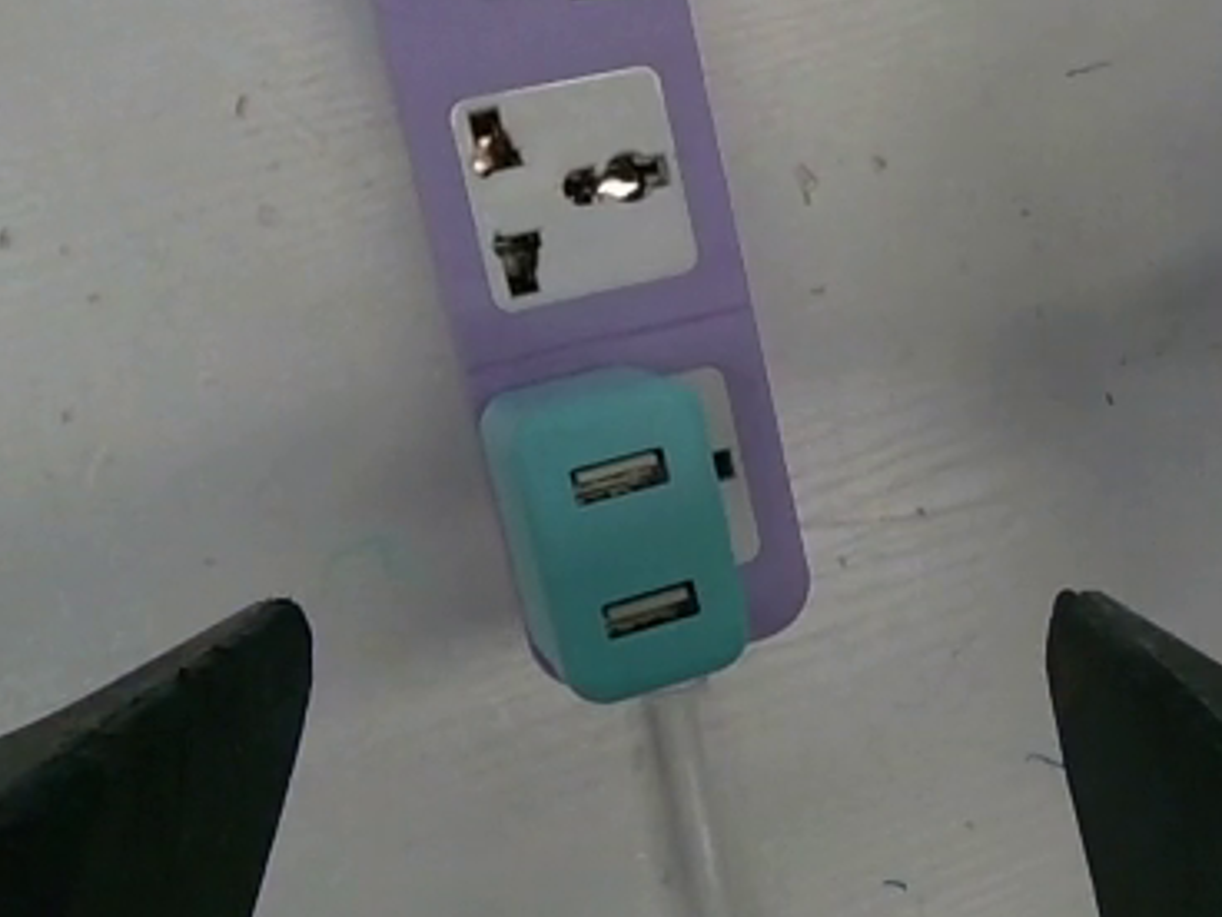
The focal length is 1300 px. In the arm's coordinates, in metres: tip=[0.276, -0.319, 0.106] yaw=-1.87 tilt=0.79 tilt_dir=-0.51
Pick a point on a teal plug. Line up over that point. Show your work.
Teal plug: at (622, 536)
Where the gripper would land: (653, 581)
Gap right in the image ≈ -0.004 m
Gap up in the image ≈ 0.006 m
Image right, in the arm's axes = (cos(yaw), sin(yaw)) = (cos(-1.87), sin(-1.87)) = (-0.295, -0.956)
Image up, in the arm's axes = (-sin(yaw), cos(yaw)) = (0.956, -0.295)
Move = gap right * image right + gap up * image up = -0.004 * (-0.295, -0.956) + 0.006 * (0.956, -0.295) = (0.007, 0.002) m
New position = tip + move = (0.276, -0.319) + (0.007, 0.002) = (0.283, -0.317) m
Length of the move = sqrt(0.007^2 + 0.002^2) = 0.007 m
Lined up to begin with (within 0.02 m)? 0.007 < 0.02, so yes
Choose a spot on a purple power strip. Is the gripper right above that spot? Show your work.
Purple power strip: at (539, 94)
Where the gripper would land: (653, 581)
Gap right in the image ≈ -0.011 m
Gap up in the image ≈ 0.069 m
Image right, in the arm's axes = (cos(yaw), sin(yaw)) = (cos(-1.87), sin(-1.87)) = (-0.295, -0.956)
Image up, in the arm's axes = (-sin(yaw), cos(yaw)) = (0.956, -0.295)
Move = gap right * image right + gap up * image up = -0.011 * (-0.295, -0.956) + 0.069 * (0.956, -0.295) = (0.069, -0.010) m
New position = tip + move = (0.276, -0.319) + (0.069, -0.010) = (0.345, -0.329) m
Length of the move = sqrt(0.069^2 + (-0.010)^2) = 0.070 m
Lined up (within 0.02 m)? 0.070 >= 0.02, so no
